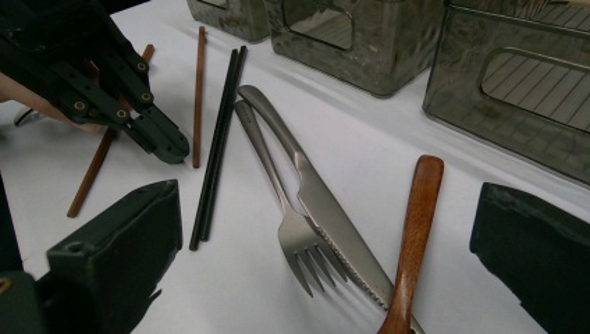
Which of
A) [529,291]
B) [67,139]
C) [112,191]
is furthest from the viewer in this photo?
[67,139]

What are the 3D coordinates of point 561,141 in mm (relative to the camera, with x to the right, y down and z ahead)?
(146, -15, 164)

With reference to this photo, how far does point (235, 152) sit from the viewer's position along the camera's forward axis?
0.745ft

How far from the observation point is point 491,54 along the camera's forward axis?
16.6cm

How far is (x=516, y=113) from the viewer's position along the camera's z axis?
0.569 feet

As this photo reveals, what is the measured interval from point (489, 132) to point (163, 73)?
313mm

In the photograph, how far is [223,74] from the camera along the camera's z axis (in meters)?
0.309

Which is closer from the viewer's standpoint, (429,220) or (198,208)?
(429,220)

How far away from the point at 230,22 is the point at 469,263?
1.125 ft

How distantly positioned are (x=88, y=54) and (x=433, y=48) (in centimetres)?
26.2

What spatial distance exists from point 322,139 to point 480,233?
0.148 m

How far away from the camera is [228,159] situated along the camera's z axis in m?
0.224

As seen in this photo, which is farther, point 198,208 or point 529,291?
point 198,208

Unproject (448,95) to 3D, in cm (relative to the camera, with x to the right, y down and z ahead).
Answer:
(10.3, -4.9, 20.0)

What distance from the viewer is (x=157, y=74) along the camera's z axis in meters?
0.329

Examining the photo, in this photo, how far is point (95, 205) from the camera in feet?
0.694

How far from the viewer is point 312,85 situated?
0.892ft
